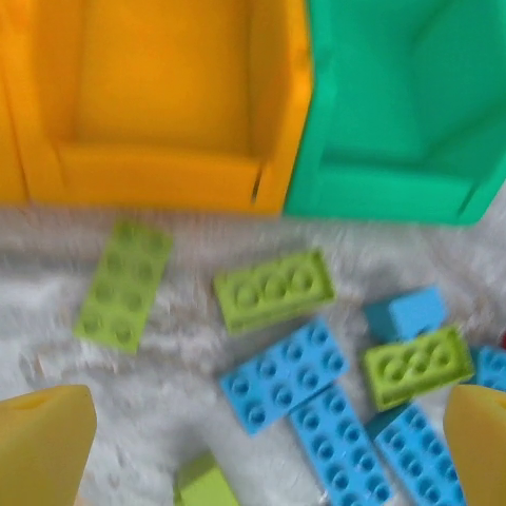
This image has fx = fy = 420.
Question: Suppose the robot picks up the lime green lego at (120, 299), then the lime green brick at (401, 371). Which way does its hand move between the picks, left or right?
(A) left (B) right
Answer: (B) right

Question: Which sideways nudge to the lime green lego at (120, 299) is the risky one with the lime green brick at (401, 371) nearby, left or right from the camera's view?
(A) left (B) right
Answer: (B) right

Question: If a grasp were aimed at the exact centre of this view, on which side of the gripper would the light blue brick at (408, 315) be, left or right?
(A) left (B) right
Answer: (B) right

